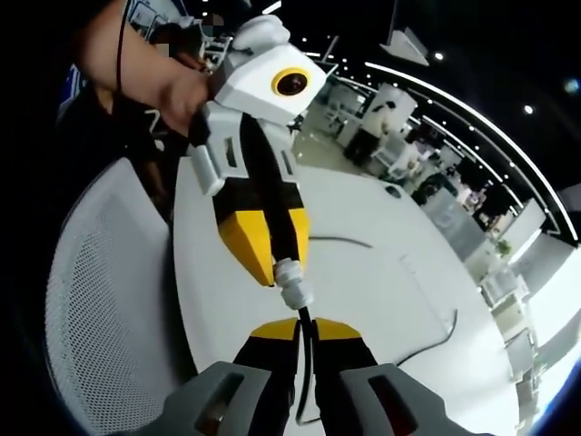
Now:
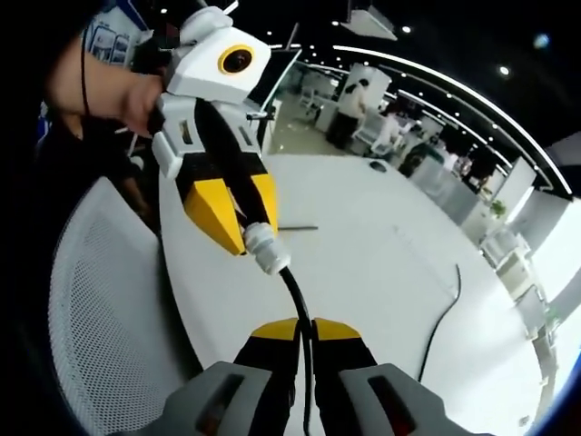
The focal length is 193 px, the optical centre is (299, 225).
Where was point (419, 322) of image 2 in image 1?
[411, 351]
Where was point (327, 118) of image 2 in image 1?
[349, 134]
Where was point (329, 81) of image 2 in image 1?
[356, 97]
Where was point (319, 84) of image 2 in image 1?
[345, 98]
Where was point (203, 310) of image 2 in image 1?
[206, 310]
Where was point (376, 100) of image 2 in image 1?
[399, 123]
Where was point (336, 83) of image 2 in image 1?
[362, 99]
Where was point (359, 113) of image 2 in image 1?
[380, 134]
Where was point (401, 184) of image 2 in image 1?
[413, 213]
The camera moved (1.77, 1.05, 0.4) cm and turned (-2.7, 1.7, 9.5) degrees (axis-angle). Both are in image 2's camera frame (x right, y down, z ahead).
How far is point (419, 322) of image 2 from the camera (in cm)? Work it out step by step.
Same point in image 1: (411, 351)
Lens distortion: too large to triangulate
Estimated depth ≈ 31.7 cm
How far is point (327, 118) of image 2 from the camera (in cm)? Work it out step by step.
Same point in image 1: (349, 134)
Lens distortion: too large to triangulate
Estimated depth ≈ 368.3 cm
